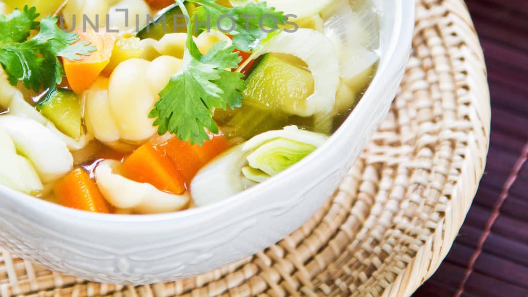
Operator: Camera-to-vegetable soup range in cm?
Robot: Approximately 37.5 cm.
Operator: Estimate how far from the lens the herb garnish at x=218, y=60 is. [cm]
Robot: The depth is 34.7 cm.
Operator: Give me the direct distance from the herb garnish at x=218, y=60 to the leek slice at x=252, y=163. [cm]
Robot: Estimated: 3.1 cm.
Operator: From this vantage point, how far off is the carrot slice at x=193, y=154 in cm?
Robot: Roughly 35.2 cm from the viewpoint.
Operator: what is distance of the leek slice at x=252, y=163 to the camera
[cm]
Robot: I'd estimate 33.5 cm.
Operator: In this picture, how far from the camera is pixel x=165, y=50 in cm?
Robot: Depth: 36.3 cm.
